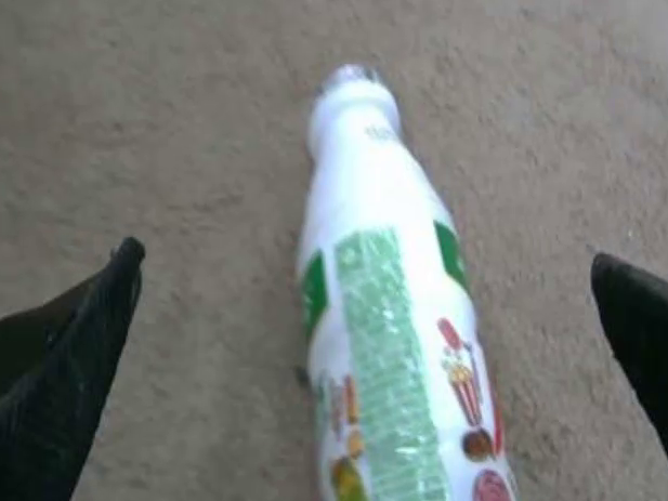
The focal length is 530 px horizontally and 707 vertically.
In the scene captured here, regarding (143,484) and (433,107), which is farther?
(433,107)

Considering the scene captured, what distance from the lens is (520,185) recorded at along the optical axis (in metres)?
0.20

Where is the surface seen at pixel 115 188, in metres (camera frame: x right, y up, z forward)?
(-0.070, 0.015, 0.168)

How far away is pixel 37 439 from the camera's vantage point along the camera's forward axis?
0.257ft

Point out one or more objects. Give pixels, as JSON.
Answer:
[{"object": "bottle", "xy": [400, 379]}]

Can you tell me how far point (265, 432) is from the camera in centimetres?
15.9

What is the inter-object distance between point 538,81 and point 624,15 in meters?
0.07

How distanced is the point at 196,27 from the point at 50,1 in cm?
5.2

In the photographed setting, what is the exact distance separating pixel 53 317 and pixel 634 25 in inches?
10.83

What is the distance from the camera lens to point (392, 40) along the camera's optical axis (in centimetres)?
22.3

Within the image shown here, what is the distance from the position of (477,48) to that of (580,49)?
0.05 meters

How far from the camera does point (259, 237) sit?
17.5cm

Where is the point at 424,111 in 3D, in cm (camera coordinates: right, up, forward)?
(3.6, 4.1, 21.1)

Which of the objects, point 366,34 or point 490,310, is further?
point 366,34

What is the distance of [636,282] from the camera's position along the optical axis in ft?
0.34

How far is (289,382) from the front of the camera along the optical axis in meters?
0.16

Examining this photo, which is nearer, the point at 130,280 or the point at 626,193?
the point at 130,280

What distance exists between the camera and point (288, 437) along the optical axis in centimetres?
15.9
